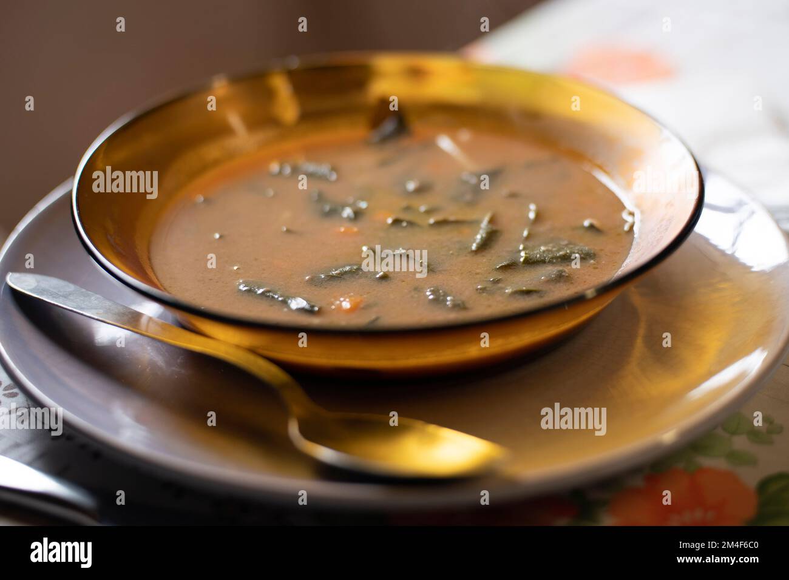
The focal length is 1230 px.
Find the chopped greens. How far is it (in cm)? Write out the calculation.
Pixel: (278, 296)
Opposite edges: (238, 283), (318, 309)
Size in pixels = √((318 - 238)² + (309 - 283)²) = 84 px
True size ≈ 2.6 cm
Depth = focal length · true size / size in pixels = 1230 · 2.6 / 84 = 38.1 cm
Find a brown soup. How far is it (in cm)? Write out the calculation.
Pixel: (391, 230)
Opposite edges: (150, 246), (632, 218)
Size in pixels = √((632 - 150)² + (246 - 218)²) = 483 px
True size ≈ 16.5 cm
Depth = focal length · true size / size in pixels = 1230 · 16.5 / 483 = 42.0 cm
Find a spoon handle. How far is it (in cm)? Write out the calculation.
Pixel: (159, 331)
Opposite edges: (10, 272), (315, 407)
Size in pixels = √((315 - 10)² + (407 - 272)²) = 334 px
True size ≈ 9.8 cm
Depth = focal length · true size / size in pixels = 1230 · 9.8 / 334 = 36.1 cm
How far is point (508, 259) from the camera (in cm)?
39.4
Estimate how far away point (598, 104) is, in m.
0.460
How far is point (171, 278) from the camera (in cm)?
39.5
